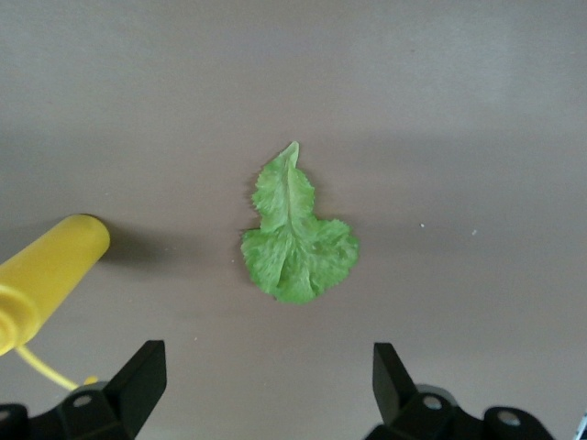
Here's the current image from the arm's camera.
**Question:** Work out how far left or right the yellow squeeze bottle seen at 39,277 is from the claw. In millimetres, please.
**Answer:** Left by 161 mm

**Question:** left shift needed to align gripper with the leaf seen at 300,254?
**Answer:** No

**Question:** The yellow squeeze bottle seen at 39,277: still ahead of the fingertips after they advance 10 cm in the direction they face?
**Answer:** No

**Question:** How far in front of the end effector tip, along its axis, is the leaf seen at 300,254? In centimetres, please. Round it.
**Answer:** 21 cm

